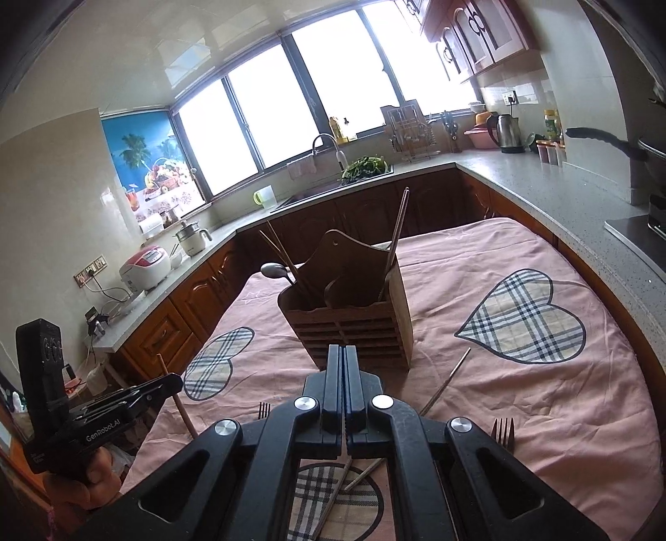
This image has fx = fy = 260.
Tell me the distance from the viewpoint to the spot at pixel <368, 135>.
Around 162.0 centimetres.
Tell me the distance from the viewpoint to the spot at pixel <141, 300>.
Around 104.1 centimetres.
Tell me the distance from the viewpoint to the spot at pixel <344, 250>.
Around 32.0 centimetres.
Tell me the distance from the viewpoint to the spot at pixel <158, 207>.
Around 167.7 centimetres.
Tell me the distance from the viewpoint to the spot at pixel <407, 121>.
Around 136.2 centimetres.
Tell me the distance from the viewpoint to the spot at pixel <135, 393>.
Around 14.4 centimetres.
